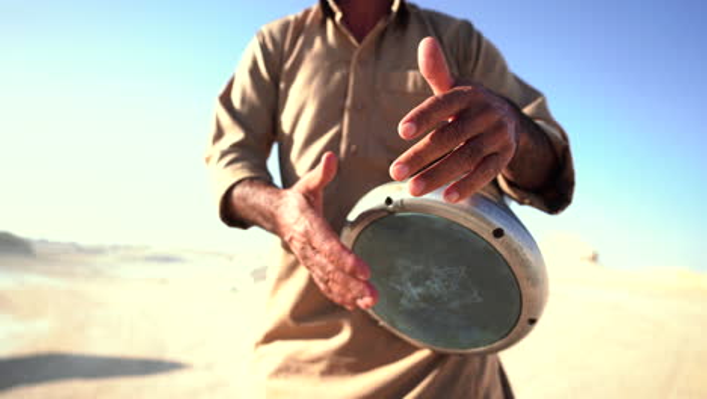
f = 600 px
(1) what depth is the drum rim at
Roughly is fine.
Solution: 708 millimeters.
(2) Please report the distance between the lens and the hand drum. Roughly is fine.
Solution: 786 millimeters.
(3) Less than 290 millimeters between the lens and the point at (x=460, y=186)? Answer yes or no.
Solution: No.
(4) How far is the hand drum at (x=449, y=269) located from the drum rim at (x=484, y=228)? Roughly is fine.
Solution: 101 millimeters.
(5) I'm checking: the point at (x=398, y=44) further than 2000 millimeters from the camera? Answer yes or no.
Solution: No.
